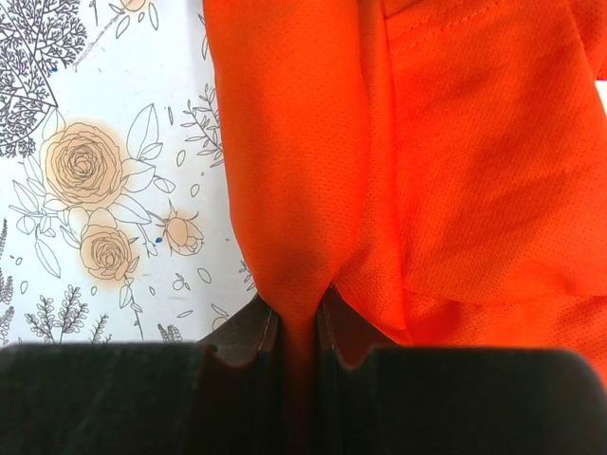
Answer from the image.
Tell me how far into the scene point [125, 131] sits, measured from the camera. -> Roughly 16.7 cm.
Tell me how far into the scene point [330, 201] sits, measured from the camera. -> Roughly 10.3 cm.
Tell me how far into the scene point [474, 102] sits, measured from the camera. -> Roughly 13.4 cm.
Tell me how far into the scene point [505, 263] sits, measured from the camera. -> Roughly 13.0 cm.
